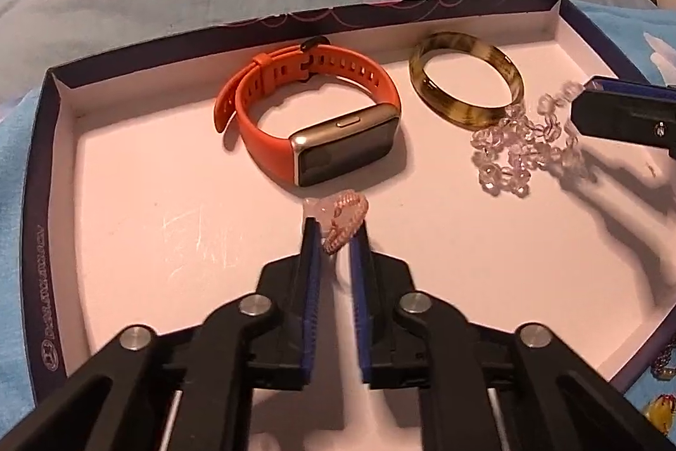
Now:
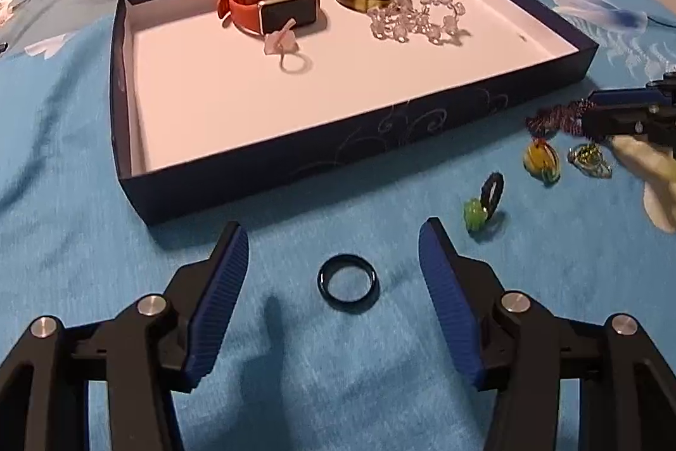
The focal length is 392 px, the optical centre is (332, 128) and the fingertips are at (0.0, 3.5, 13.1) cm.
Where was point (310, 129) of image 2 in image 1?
out of view
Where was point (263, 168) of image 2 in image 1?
out of view
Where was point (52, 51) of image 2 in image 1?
out of view
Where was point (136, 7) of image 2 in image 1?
[79, 92]
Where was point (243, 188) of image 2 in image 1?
out of view
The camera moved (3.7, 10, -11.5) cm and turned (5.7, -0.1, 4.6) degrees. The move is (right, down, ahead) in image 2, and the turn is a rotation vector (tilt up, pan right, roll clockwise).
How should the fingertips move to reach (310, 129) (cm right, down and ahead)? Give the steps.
Same point in image 1: out of view, so can't triangulate
Estimated depth ≈ 15.5 cm
Right of the camera = (x - centre x) × depth / focal length = (310 - 332) × 15.5 / 392 = -0.9 cm
Down from the camera = (y - centre y) × depth / focal length = (129 - 128) × 15.5 / 392 = 0.0 cm
Offset = (right, down, depth) - fingertips = (-0.9, 0.0, 15.5) - (0.0, 3.5, 13.1) = (-0.9, -3.5, 2.4) cm
Between the fingers? no
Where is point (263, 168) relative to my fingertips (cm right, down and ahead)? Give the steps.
Same point in image 1: out of view, so can't triangulate
Estimated depth ≈ 15.9 cm
Right of the camera = (x - centre x) × depth / focal length = (263 - 332) × 15.9 / 392 = -2.8 cm
Down from the camera = (y - centre y) × depth / focal length = (168 - 128) × 15.9 / 392 = 1.6 cm
Offset = (right, down, depth) - fingertips = (-2.8, 1.6, 15.9) - (0.0, 3.5, 13.1) = (-2.8, -1.9, 2.8) cm
Between the fingers? no
